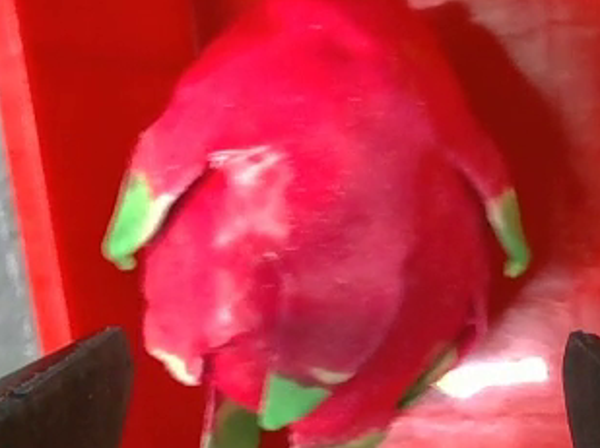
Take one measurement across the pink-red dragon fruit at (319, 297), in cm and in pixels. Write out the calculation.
True size ~ 9.3 cm
Endpoints: (131, 161), (433, 379)
Size in the image = sqrt((433 - 131)**2 + (379 - 161)**2) = 372 px
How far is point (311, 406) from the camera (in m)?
0.177
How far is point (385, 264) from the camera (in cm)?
16.6
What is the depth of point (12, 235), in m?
0.319
